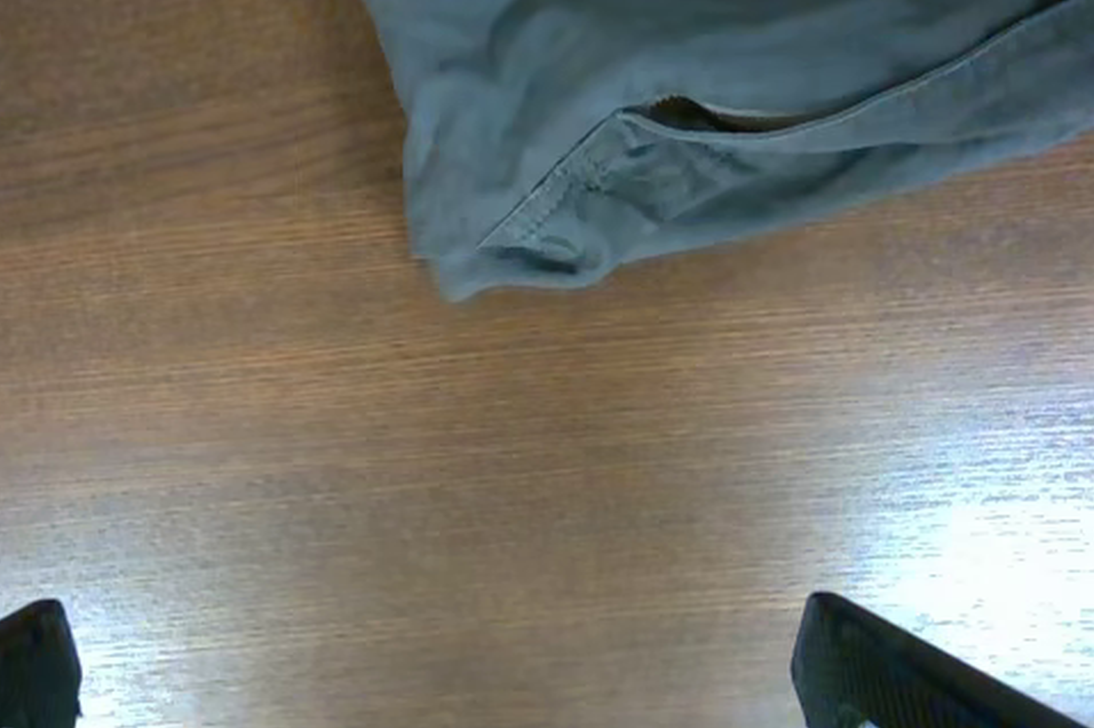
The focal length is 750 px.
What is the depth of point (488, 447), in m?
0.272
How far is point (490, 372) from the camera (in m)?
0.268
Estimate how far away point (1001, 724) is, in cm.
6.2
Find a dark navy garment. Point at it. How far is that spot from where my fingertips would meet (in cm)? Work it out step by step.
Where the fingertips would meet: pixel (435, 638), depth ≈ 9.5 cm
Dark navy garment: pixel (664, 106), depth ≈ 20.2 cm
Ahead = object depth - fingertip depth = 20.2 - 9.5 = 10.7 cm
Right of the fingertips ≈ 6.2 cm
Down from the fingertips ≈ -10.7 cm
Distance = sqrt(ahead^2 + right^2 + down^2) = sqrt(10.7^2 + 6.2^2 + (-10.7)^2) = 16.4 cm
